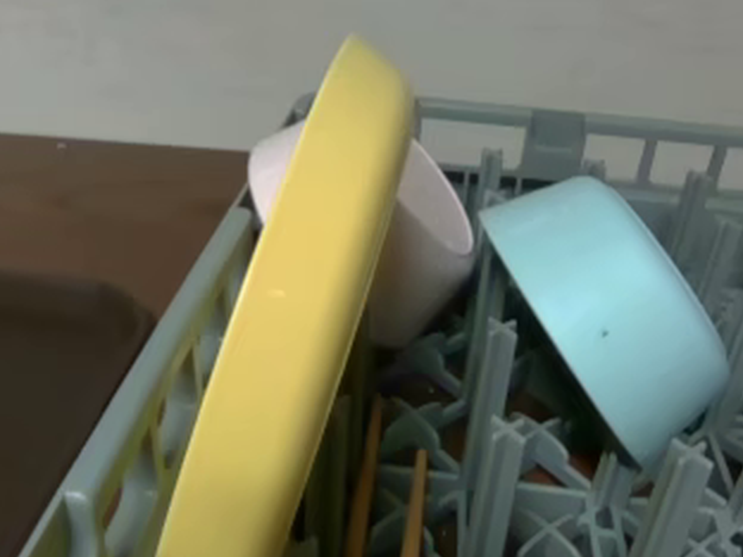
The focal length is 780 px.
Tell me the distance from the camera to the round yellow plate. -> Around 144 millimetres.
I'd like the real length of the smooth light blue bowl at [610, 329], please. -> Around 103 millimetres.
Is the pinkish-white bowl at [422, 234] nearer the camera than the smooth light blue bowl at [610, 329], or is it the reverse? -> The smooth light blue bowl.
